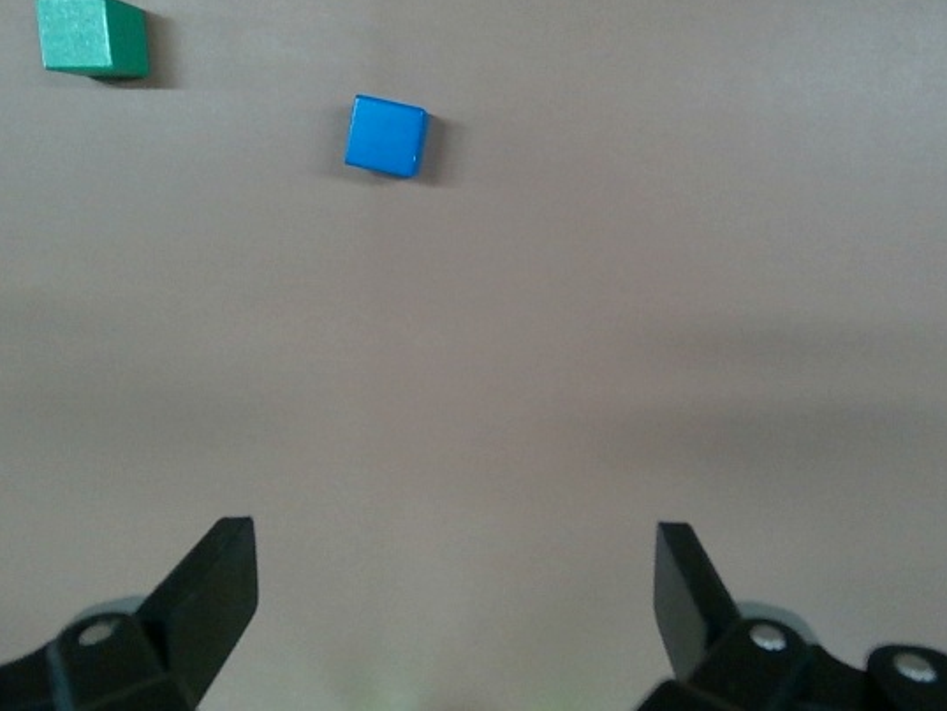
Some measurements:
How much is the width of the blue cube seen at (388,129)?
0.052 m
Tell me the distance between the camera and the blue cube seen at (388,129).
0.481 m
